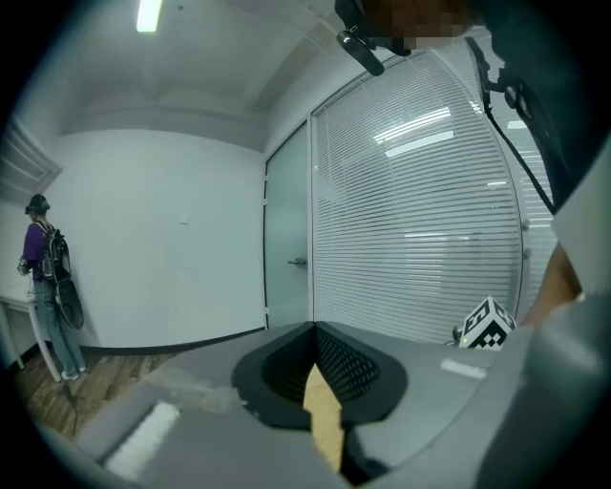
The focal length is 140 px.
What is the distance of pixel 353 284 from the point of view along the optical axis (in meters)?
0.774

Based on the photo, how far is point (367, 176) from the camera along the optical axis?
2.328 ft

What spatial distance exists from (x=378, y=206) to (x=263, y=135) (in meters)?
2.106

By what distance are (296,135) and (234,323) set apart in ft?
7.278

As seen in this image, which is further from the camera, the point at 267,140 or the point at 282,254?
the point at 267,140

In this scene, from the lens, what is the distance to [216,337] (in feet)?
4.471

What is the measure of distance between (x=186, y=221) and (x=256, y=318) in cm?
142.9

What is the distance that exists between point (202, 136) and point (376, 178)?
6.726ft

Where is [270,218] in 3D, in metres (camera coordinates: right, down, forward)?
(-0.434, -0.318, 1.622)

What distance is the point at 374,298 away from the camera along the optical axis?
26.52 inches

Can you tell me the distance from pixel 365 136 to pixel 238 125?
1899 mm

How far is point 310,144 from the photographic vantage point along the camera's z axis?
1.023 metres

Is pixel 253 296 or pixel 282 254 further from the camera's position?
pixel 253 296

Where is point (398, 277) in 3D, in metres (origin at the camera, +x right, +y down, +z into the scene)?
(0.414, 0.146, 0.589)

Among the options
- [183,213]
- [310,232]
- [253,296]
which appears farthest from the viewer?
[253,296]

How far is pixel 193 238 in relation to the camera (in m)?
1.297

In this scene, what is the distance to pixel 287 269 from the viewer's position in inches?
51.74

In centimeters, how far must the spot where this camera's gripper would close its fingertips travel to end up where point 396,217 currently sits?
66.1

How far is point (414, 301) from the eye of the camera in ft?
1.719

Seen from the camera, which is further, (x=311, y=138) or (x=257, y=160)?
(x=257, y=160)

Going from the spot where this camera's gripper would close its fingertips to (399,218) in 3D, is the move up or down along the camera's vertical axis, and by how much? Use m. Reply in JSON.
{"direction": "up", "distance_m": 0.179}

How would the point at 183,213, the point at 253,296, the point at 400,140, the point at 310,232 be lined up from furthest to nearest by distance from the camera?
the point at 253,296 → the point at 183,213 → the point at 310,232 → the point at 400,140

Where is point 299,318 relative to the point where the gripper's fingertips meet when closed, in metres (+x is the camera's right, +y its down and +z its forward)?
(-0.085, 0.583, 1.064)

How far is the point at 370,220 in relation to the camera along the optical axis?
70.3 cm

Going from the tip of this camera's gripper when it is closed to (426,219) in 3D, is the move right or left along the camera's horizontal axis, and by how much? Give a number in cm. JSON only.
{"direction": "right", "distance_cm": 48.7}

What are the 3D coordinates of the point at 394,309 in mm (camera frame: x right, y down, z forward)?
(410, 305, 590)

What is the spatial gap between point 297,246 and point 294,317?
65.1 centimetres
